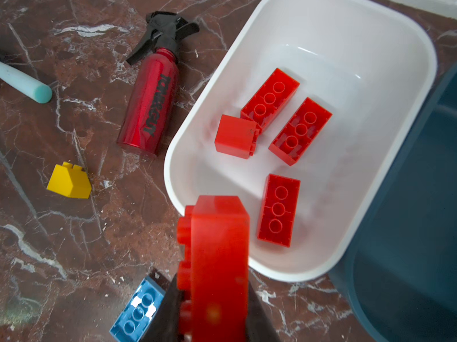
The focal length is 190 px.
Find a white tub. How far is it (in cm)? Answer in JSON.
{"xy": [357, 54], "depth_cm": 21.1}
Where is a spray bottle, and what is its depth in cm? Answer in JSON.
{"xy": [151, 100], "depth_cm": 21.1}
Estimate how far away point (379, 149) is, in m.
0.166
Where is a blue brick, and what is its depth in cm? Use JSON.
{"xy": [130, 326], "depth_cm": 21.1}
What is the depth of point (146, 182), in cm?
24.5
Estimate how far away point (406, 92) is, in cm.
17.0
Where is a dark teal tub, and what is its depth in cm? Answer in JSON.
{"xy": [411, 273], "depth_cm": 19.2}
